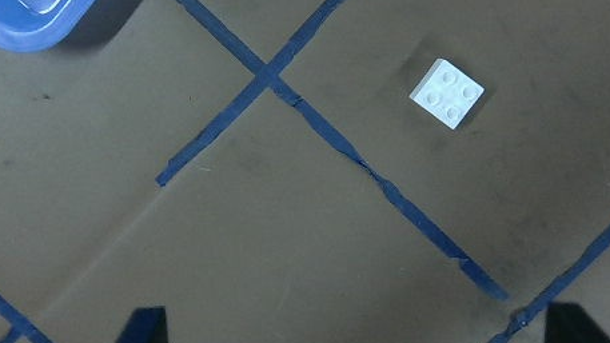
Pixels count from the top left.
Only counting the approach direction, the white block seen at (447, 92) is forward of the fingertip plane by 0.22 meters.
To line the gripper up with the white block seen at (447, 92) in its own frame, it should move 0.07 meters right and 0.04 meters up.
